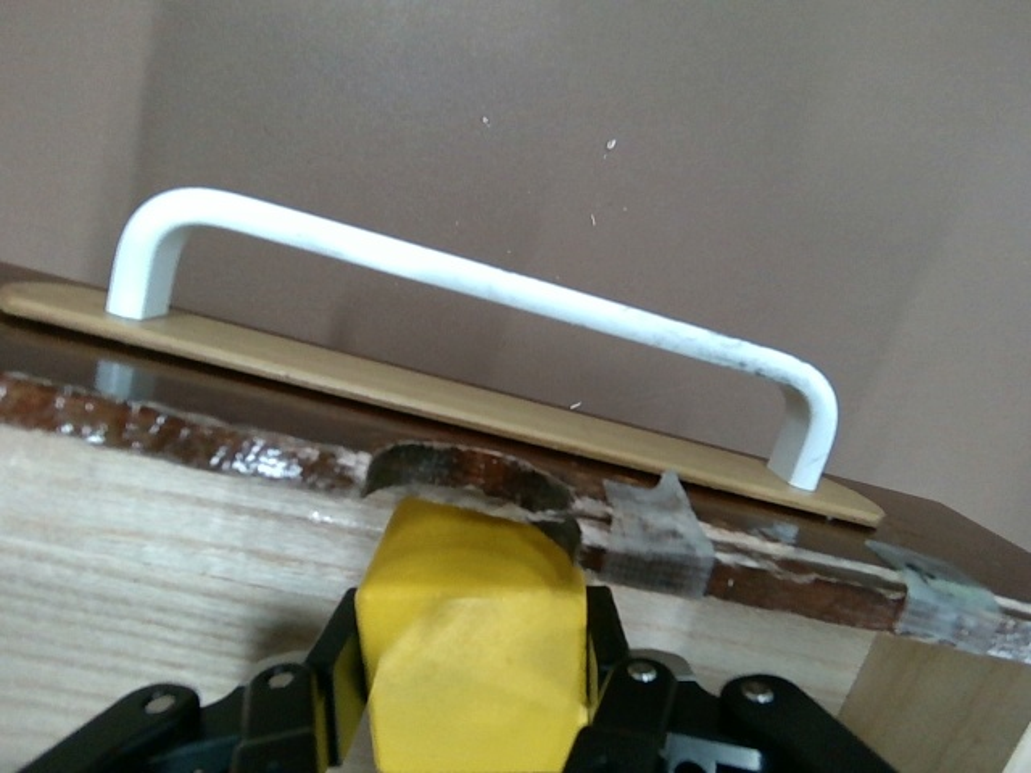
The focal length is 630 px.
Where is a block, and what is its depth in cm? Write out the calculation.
Location: (472, 643)
Endpoints: (358, 635), (592, 635)
Size in pixels = 592 - 358 = 234 px
Actual size ≈ 5.0 cm
Distance = focal length · actual size / size in pixels = 630 · 5.0 / 234 = 13.5 cm
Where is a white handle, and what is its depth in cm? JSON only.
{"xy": [469, 284], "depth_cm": 13.1}
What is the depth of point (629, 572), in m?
0.113
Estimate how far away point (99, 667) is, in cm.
18.2
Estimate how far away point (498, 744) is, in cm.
13.6
